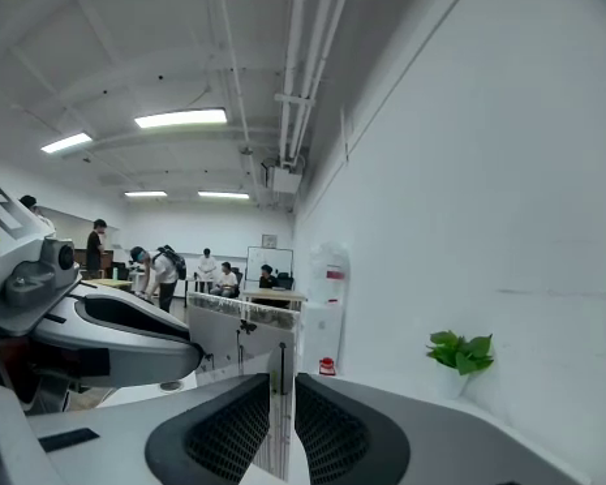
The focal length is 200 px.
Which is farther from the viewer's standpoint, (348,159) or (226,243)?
(226,243)

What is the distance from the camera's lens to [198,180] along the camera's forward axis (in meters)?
4.079

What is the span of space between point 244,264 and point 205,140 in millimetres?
2706

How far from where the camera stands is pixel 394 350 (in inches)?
28.56

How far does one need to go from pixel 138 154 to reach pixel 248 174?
220.6 centimetres

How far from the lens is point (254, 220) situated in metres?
4.650

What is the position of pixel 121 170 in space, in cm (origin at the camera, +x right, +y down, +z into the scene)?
(-390.8, -176.8, 335.3)

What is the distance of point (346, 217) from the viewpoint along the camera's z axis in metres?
1.531

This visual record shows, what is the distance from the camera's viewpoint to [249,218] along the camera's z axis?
464.9 cm

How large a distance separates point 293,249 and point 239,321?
14.024 ft

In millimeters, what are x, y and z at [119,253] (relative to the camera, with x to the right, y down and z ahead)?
(-4978, 111, 4167)

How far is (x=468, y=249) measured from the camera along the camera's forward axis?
488 mm

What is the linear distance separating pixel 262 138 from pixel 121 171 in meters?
3.311

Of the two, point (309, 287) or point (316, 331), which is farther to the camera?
point (309, 287)

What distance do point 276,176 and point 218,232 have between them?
227.1 cm

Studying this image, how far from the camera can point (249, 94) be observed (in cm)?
227.7

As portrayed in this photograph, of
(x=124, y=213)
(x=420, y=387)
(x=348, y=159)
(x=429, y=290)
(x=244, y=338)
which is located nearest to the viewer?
(x=244, y=338)

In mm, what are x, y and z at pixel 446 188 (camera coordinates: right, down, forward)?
(481, -196, 597)

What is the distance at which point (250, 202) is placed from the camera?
4.728 metres

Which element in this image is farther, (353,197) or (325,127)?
(325,127)

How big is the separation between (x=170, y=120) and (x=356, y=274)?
2.515 metres

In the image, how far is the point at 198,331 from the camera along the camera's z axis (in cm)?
11.5

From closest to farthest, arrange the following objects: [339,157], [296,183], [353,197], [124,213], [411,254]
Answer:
1. [411,254]
2. [353,197]
3. [339,157]
4. [296,183]
5. [124,213]
